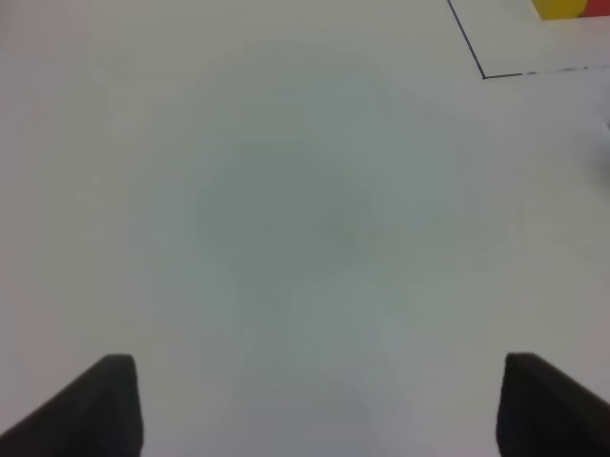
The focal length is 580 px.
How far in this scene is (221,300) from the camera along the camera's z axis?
38.7 cm

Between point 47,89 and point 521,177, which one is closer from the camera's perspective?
point 521,177

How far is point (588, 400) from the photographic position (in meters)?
0.099

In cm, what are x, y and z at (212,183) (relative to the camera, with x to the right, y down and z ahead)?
(-7.7, -3.8, 45.1)

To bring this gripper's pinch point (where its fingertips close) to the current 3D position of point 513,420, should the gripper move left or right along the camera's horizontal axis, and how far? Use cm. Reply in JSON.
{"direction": "right", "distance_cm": 3.7}

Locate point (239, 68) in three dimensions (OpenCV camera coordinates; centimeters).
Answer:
(-6.5, -15.2, 53.6)

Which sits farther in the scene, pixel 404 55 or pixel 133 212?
pixel 404 55

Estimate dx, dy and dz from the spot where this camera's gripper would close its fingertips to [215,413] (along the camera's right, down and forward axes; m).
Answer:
(-0.059, 0.076, 0.216)

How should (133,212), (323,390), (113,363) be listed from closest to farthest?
(113,363)
(323,390)
(133,212)

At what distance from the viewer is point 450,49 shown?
54.9 cm

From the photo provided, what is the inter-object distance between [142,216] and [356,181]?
0.165m

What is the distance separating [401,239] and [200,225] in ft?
0.484

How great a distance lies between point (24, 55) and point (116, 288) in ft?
0.952

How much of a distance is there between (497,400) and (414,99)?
0.271 metres

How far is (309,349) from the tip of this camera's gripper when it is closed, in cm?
24.5

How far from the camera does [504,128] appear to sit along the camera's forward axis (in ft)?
1.590

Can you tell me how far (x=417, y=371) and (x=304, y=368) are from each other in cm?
6.9

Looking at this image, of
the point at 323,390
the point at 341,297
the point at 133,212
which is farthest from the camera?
the point at 133,212

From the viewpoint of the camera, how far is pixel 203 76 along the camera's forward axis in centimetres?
52.9

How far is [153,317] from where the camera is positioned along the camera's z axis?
37.9 cm

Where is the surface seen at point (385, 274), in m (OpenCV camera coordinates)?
(0.052, 0.029, 0.399)

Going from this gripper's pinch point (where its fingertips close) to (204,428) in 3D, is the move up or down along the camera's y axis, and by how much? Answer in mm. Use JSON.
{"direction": "down", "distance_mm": 83}

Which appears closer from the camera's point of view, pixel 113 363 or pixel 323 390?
pixel 113 363

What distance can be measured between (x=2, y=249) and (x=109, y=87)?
0.183 metres

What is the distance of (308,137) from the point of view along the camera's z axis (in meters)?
0.481

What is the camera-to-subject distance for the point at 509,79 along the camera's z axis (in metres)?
0.522

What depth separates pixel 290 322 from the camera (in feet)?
1.236
